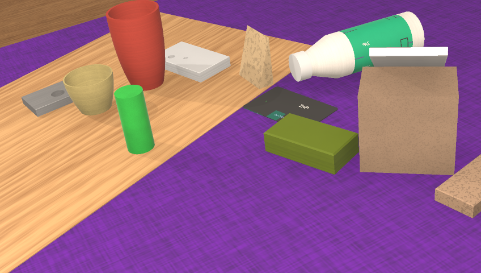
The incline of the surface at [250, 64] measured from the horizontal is 72°.
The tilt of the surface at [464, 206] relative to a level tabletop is 90°.
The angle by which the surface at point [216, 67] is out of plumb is 0°.
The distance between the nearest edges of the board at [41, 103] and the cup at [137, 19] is 44 millimeters.
